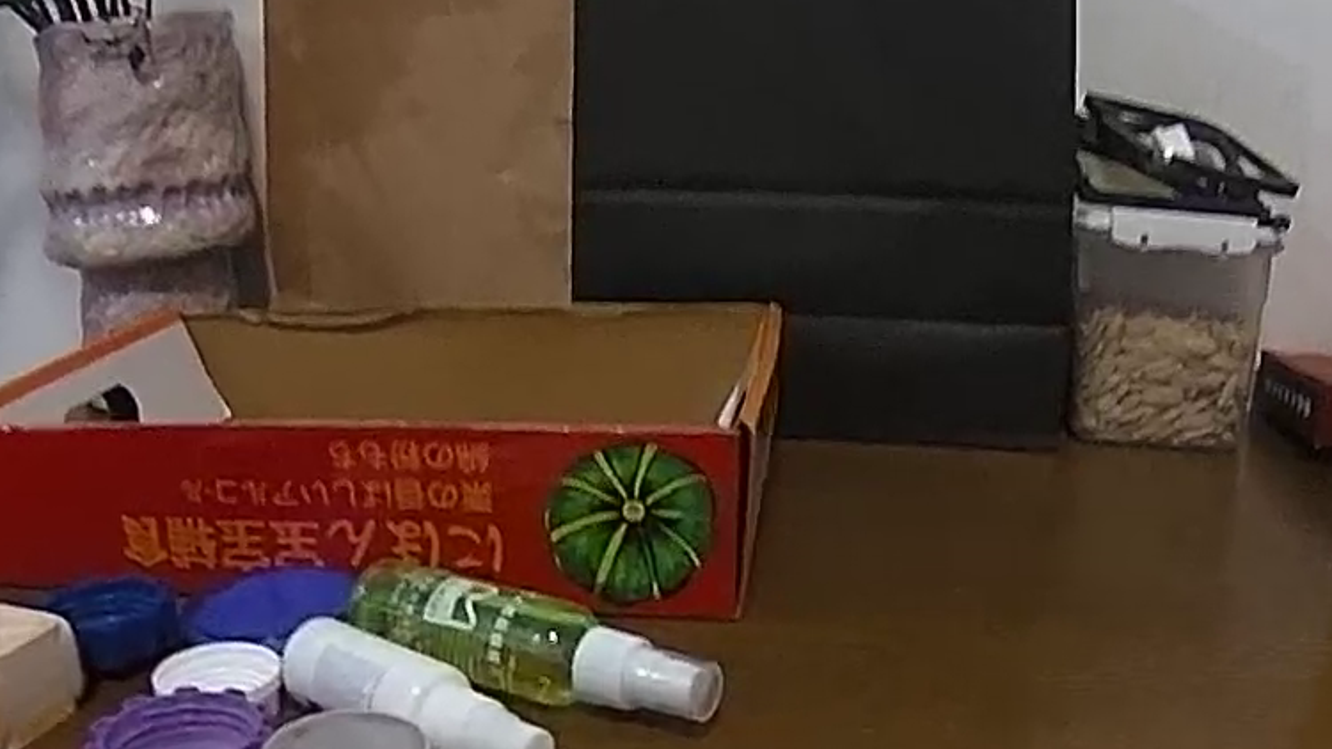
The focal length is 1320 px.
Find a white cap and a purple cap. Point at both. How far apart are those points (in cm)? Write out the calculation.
White cap: at (617, 668), depth ~ 38.9 cm
Purple cap: at (201, 739), depth ~ 35.1 cm
Difference across the image ~ 11.7 cm
Depth difference = 38.9 - 35.1 = 3.8 cm
Straight-line distance = sqrt(difference across the image**2 + depth difference**2) = sqrt(11.7**2 + 3.8**2) = 12.3 cm
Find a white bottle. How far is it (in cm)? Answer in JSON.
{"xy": [340, 668], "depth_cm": 38.2}
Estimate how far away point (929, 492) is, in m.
0.598
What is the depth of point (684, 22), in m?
0.632
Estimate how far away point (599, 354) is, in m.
0.669
